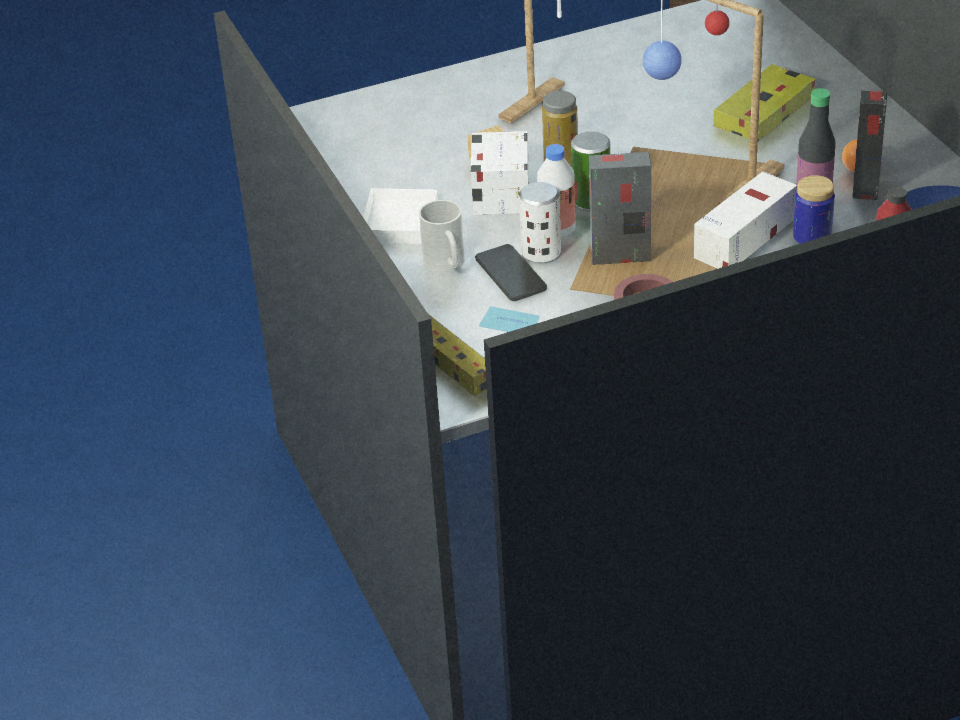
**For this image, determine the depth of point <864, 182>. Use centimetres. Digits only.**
331

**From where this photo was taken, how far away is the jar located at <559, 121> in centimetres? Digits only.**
336

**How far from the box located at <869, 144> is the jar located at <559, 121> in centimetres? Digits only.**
52

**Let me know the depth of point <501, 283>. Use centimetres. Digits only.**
318

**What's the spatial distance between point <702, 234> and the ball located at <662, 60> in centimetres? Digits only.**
34

